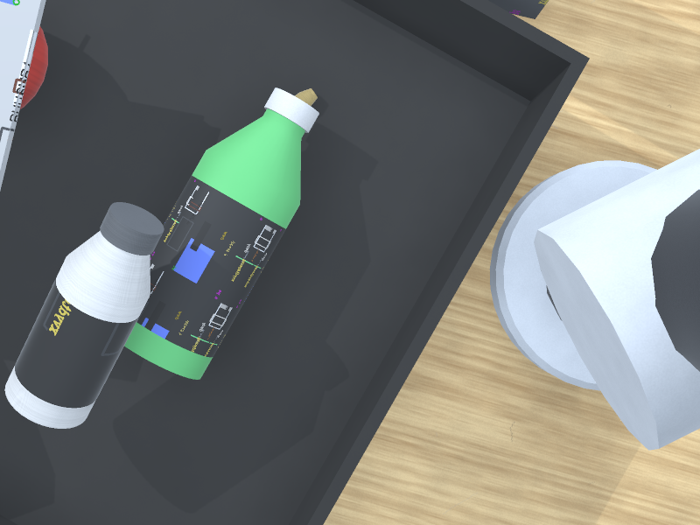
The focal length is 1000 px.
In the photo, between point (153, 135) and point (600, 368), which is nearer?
point (600, 368)

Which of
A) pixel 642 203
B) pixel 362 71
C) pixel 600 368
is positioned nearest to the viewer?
pixel 642 203

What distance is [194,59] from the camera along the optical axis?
622 millimetres

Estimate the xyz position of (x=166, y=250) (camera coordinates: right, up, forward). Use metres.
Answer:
(-0.103, 0.007, 0.564)

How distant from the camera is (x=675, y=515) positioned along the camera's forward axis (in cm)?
62.2

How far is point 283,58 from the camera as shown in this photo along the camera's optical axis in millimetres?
621

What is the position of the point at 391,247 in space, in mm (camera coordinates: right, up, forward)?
(26, 9, 621)

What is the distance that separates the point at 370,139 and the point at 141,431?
23.1cm

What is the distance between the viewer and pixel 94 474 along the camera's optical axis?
0.622 meters

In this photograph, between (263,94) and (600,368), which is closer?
(600,368)

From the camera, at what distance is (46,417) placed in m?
0.539

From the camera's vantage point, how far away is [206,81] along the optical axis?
622 mm

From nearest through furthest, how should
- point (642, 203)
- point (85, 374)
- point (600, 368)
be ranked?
point (642, 203), point (600, 368), point (85, 374)

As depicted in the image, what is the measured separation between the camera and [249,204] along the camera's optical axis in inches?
22.02

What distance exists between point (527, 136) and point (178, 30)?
0.238 meters

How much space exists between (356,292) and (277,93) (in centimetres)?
13.2

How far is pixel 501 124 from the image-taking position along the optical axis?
2.036 feet

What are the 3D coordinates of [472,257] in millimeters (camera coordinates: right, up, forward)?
(62, 2, 504)

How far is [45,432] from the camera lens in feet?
2.040

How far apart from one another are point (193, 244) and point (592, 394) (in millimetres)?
263

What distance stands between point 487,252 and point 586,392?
0.107 metres

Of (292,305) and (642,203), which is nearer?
(642,203)

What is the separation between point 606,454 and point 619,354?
256 millimetres
